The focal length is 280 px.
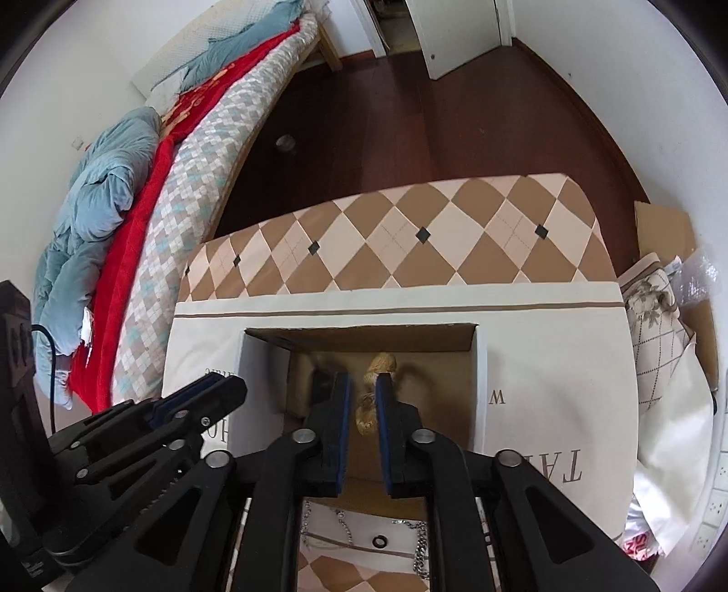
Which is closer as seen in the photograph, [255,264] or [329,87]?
[255,264]

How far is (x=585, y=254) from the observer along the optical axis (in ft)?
0.66

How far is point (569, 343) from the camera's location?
18.7 cm

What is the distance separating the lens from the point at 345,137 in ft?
3.44

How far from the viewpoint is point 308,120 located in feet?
3.95

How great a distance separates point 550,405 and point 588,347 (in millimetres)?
61

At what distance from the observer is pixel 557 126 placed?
73.3cm

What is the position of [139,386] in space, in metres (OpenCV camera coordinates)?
(-0.385, 0.132, 0.359)

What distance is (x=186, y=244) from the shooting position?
45.3cm

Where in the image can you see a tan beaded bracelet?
(371, 396)

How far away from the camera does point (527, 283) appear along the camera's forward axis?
21.6 centimetres

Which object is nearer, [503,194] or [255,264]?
[503,194]

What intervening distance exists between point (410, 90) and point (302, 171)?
0.69 metres

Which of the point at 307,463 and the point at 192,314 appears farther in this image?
the point at 192,314

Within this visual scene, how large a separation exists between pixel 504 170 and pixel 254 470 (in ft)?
3.23

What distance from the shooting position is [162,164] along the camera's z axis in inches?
19.52

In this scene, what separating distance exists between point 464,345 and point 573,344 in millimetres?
102

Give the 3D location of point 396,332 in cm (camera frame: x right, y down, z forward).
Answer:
(2.3, 1.5, 18.9)
